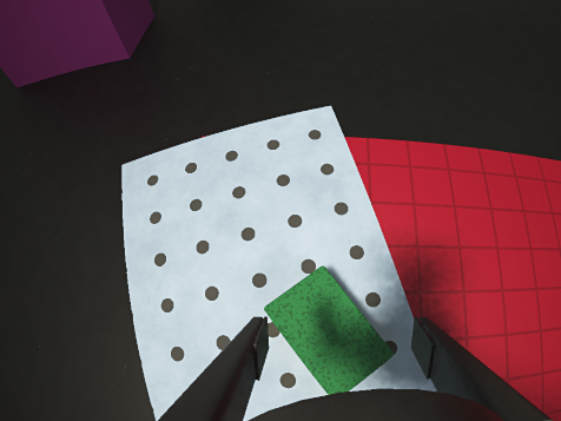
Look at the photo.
Relative to the camera, the point at (422, 157) sits at a depth of 0.36 metres.
Relative to the camera, the sponge near (328, 331) sits at a depth of 0.26 metres.
Relative to the camera, the point at (271, 73) sits at a depth of 1.26 metres.
Relative to the camera, the point at (229, 164) sits at a depth of 0.37 metres.
Relative to the camera, the point at (356, 28) sits at a depth of 1.36 metres.
Relative to the camera, the point at (489, 5) sits at a depth of 1.47 metres.
The camera depth at the point at (319, 131) is 0.38 metres.
The range from the camera to the point at (538, 70) is 1.22 metres.
